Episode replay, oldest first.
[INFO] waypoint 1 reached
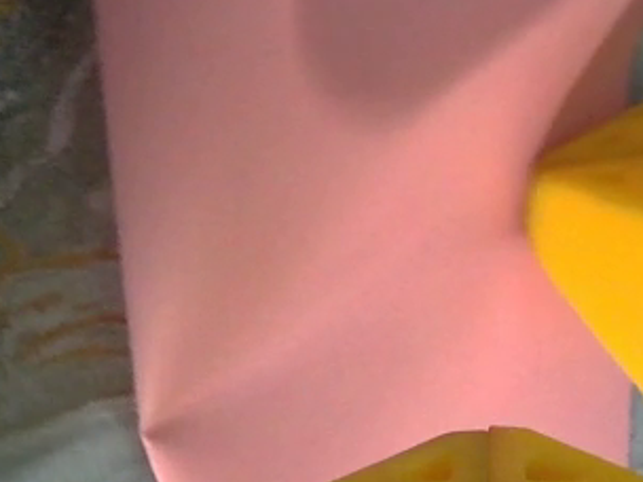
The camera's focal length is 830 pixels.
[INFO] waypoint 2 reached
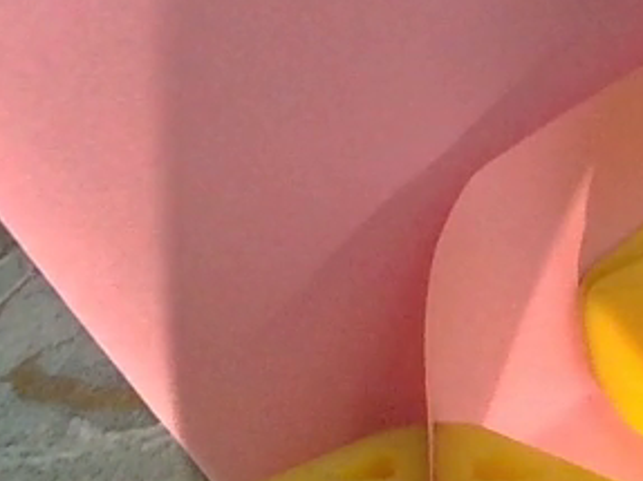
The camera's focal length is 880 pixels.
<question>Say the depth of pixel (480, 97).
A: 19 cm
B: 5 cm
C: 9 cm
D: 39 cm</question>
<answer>C</answer>
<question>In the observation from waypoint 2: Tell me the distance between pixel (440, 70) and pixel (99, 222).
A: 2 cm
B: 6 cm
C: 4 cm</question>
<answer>C</answer>
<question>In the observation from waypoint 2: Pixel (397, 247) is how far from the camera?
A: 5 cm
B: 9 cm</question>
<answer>B</answer>
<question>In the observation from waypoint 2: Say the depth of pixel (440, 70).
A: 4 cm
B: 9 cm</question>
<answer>B</answer>
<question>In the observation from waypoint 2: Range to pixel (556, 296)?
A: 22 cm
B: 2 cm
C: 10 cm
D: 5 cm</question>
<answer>C</answer>
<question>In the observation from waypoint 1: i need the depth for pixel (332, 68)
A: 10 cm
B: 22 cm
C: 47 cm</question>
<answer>A</answer>
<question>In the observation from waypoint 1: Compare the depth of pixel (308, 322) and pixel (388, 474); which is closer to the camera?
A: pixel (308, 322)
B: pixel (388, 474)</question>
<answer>B</answer>
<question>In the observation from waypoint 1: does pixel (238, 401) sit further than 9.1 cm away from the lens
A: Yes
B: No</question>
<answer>A</answer>
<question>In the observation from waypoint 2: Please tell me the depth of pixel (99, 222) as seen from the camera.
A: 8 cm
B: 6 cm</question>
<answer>A</answer>
